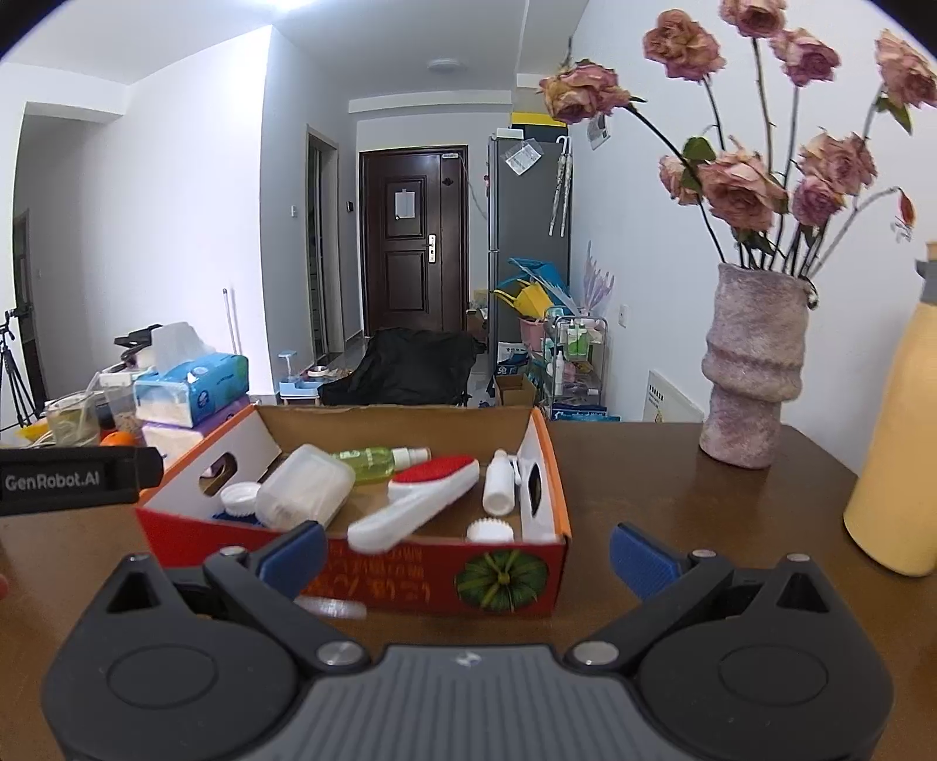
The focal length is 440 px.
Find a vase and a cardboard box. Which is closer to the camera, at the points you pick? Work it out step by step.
Vase: pixel (753, 363), depth ≈ 40.8 cm
Cardboard box: pixel (512, 389), depth ≈ 233.6 cm
Compare the depths: 40.8 < 233.6
Closer to the camera: vase
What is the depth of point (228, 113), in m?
1.95
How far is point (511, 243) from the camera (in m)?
2.76
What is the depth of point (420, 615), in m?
0.28
